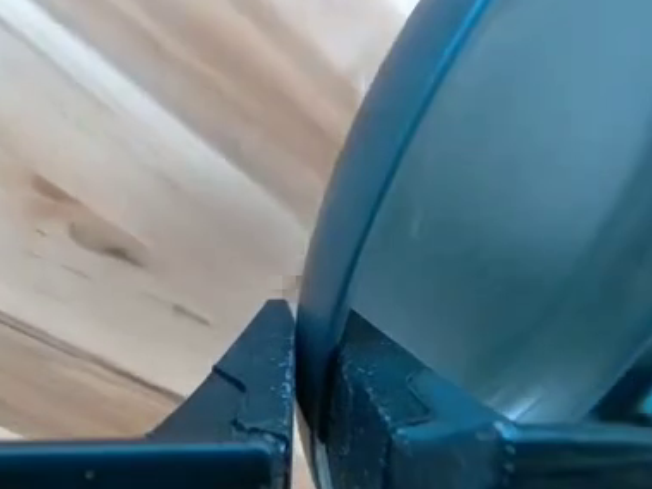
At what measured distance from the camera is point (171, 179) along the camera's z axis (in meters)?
0.201

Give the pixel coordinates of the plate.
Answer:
(551,176)

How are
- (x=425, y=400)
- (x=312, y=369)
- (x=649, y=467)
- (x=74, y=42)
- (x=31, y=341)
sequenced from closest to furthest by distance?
(x=649, y=467)
(x=425, y=400)
(x=312, y=369)
(x=74, y=42)
(x=31, y=341)

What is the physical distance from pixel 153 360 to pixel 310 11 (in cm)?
14.9

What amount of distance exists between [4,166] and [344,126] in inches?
5.05

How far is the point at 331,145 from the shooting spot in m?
0.228

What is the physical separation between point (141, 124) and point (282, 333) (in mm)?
130

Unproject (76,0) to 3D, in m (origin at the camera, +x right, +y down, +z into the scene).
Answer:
(-0.080, -0.079, 0.168)

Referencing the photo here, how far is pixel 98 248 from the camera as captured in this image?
0.196m

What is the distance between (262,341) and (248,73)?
0.466ft

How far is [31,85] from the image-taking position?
6.66 inches

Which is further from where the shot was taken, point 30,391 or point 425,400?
point 30,391

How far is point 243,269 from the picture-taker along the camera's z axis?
0.226m

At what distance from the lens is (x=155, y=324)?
215mm

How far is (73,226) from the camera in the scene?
189 millimetres

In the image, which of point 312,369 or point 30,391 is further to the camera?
point 30,391

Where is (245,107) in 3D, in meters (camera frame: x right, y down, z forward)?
(-0.030, -0.051, 0.205)

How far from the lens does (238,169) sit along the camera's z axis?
0.695 feet
